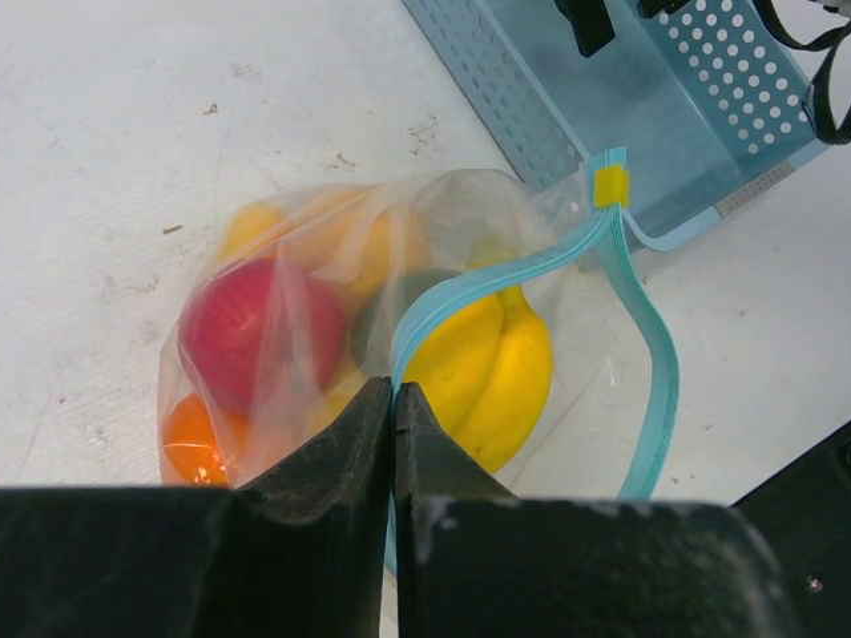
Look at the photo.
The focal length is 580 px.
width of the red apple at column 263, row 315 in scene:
7 cm
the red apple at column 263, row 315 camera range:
25 cm
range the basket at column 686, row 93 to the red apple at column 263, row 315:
43 cm
